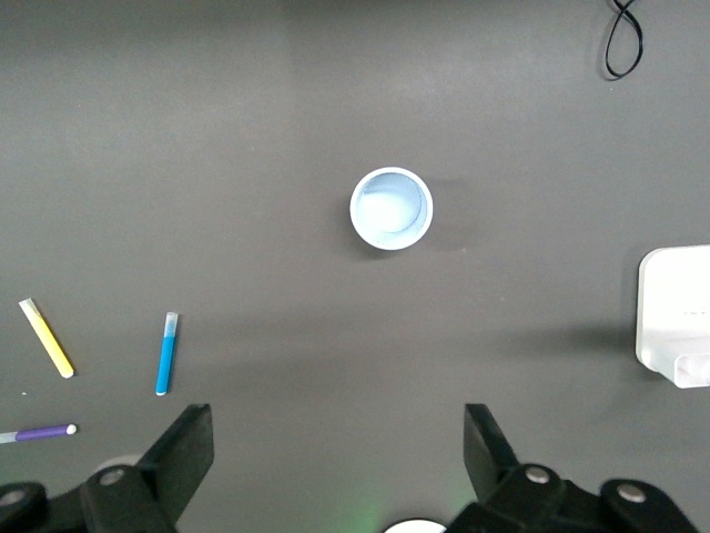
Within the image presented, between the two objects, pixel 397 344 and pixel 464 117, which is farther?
pixel 397 344

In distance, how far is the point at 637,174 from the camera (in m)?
0.536

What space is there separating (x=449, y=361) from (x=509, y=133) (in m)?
0.317

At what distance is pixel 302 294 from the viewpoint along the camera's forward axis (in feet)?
1.996

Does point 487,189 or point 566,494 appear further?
point 487,189

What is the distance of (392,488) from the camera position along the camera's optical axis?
2.197ft

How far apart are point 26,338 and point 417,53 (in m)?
0.710

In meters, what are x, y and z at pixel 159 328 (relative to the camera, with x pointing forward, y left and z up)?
(0.638, 0.297, -0.090)

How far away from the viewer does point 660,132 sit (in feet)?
1.715

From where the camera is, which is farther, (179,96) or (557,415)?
(557,415)

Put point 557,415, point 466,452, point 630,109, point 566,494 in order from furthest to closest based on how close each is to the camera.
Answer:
point 557,415 → point 630,109 → point 466,452 → point 566,494

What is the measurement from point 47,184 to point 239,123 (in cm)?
29.5

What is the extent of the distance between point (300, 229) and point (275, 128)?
0.444 feet

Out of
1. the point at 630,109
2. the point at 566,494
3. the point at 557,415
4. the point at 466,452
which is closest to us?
the point at 566,494

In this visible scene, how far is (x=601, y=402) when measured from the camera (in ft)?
2.000

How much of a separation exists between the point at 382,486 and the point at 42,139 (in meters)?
0.709

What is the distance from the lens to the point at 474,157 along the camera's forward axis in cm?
54.7

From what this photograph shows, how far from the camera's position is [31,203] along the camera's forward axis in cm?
60.9

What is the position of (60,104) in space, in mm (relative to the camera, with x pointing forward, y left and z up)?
(573, 401, 220)

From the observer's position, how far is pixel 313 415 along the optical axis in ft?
2.137

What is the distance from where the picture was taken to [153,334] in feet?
2.105

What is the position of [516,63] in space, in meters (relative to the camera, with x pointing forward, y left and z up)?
(0.519, -0.193, 0.249)

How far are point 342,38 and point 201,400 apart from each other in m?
0.553
